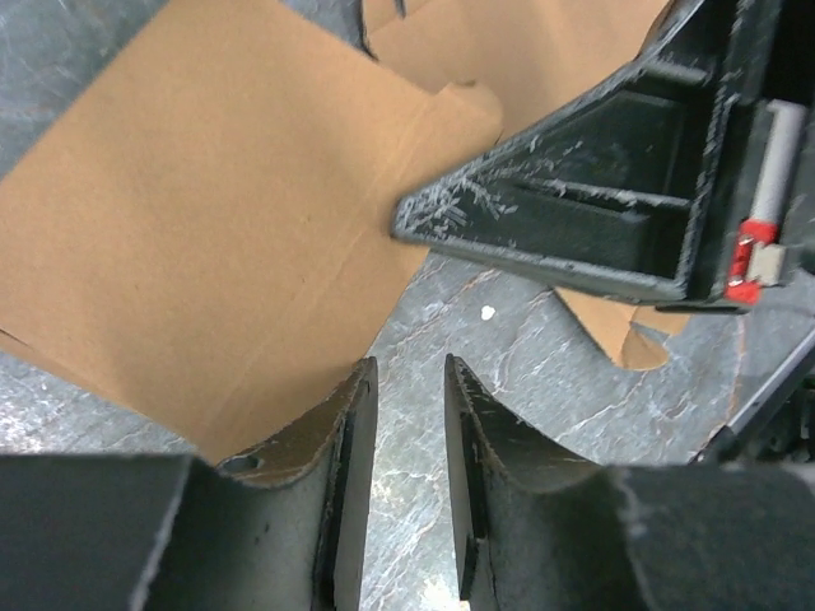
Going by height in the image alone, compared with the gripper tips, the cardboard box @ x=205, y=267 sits higher.
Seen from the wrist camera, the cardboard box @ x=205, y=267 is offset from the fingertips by 5 cm to the left.
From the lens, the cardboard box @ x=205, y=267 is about 13 cm away.
